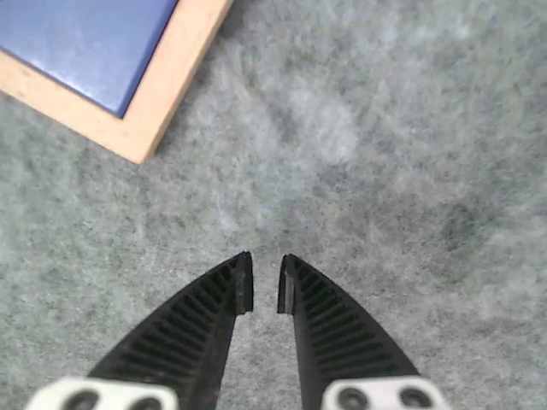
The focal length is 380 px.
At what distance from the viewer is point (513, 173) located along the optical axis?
12.4 cm

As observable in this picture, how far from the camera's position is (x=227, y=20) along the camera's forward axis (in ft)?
0.349

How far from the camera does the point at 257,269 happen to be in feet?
0.440

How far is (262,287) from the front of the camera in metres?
0.137

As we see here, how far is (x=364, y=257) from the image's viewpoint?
0.133 meters

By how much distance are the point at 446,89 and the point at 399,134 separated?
0.018 metres

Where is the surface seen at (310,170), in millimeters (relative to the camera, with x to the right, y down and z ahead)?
(9, -11, 122)

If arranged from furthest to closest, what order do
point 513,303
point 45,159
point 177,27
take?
point 513,303 → point 45,159 → point 177,27

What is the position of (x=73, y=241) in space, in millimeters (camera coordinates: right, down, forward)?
(-70, 12, 130)

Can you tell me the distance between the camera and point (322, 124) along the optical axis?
0.382ft

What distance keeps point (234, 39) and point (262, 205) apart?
0.050m

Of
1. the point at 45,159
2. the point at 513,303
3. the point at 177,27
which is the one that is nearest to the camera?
the point at 177,27

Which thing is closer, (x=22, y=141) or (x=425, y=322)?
(x=22, y=141)

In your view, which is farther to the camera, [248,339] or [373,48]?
[248,339]

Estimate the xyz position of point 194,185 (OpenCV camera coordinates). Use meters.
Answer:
(-0.028, -0.006, 0.123)

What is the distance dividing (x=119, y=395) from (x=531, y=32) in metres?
0.136

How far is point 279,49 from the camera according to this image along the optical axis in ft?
0.357

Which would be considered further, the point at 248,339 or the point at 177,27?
the point at 248,339

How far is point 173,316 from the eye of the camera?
0.311 ft

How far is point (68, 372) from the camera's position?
15.0 centimetres

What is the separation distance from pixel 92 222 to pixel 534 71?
5.68 inches

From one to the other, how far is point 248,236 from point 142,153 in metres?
0.043

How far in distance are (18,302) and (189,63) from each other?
10.7 centimetres
